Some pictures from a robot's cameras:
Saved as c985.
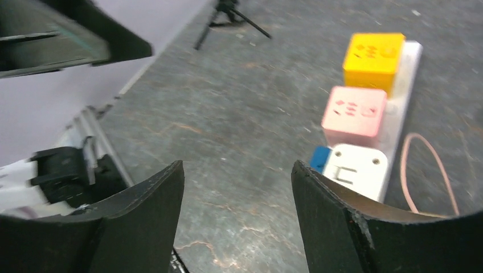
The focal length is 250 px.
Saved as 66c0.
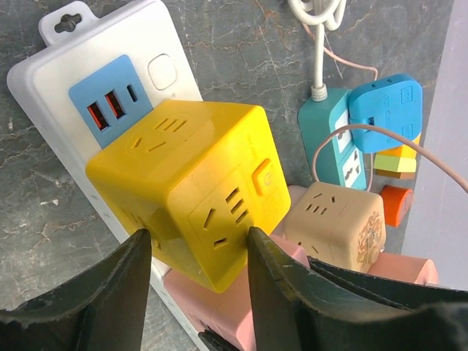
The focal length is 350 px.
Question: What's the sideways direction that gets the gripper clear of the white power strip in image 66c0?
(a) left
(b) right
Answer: (b) right

